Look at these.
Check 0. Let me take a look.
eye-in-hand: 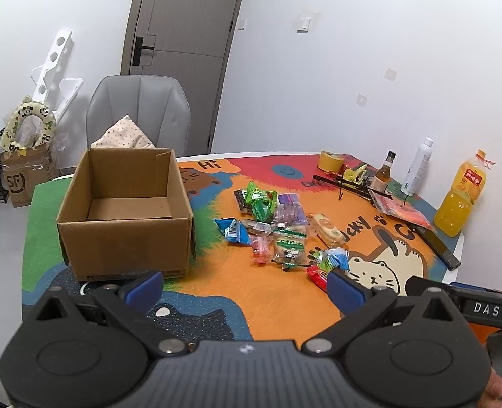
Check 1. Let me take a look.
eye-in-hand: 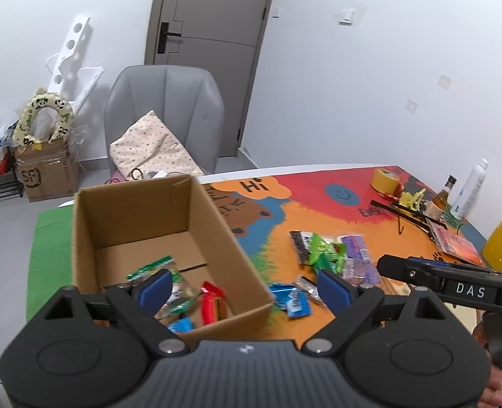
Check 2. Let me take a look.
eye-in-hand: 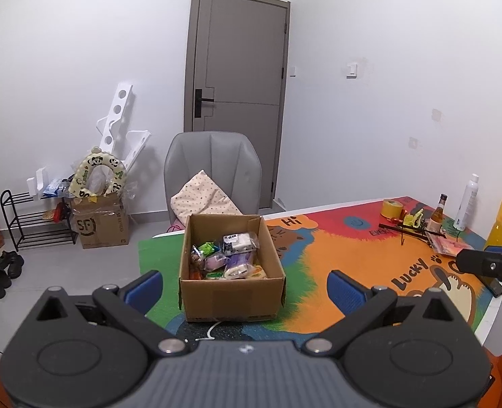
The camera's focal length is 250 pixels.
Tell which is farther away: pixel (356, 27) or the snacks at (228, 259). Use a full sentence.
Given pixel (356, 27) and the snacks at (228, 259), the farther one from the lens is pixel (356, 27).
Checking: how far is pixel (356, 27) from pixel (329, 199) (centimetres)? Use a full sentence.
Going straight from pixel (356, 27) to pixel (329, 199) covers 122.0 cm.
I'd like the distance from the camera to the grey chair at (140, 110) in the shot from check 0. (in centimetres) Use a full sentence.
The range from the camera to the grey chair at (140, 110) in the shot from check 0 is 101.5 cm.
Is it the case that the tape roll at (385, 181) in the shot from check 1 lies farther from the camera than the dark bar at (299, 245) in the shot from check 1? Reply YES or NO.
YES.
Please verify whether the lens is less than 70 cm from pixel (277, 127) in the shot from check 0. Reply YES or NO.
NO.
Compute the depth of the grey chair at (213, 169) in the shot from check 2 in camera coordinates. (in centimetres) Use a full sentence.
Measured from the camera, the grey chair at (213, 169) in the shot from check 2 is 124.6 cm away.
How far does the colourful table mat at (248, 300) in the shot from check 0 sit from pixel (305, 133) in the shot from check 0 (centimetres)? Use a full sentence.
The distance of pixel (305, 133) in the shot from check 0 from the colourful table mat at (248, 300) in the shot from check 0 is about 122.8 cm.
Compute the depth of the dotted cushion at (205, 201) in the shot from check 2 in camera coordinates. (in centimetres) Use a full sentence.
Looking through the camera, the dotted cushion at (205, 201) in the shot from check 2 is about 116.2 cm away.
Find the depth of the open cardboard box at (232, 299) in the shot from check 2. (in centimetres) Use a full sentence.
Seen from the camera, the open cardboard box at (232, 299) in the shot from check 2 lies at a depth of 35.7 cm.
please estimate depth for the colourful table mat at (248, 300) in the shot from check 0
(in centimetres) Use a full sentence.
Along the camera's viewing axis, the colourful table mat at (248, 300) in the shot from check 0 is 31.0 cm out.
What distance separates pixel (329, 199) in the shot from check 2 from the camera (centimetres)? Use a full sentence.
The distance between the lens and pixel (329, 199) in the shot from check 2 is 174.9 cm.
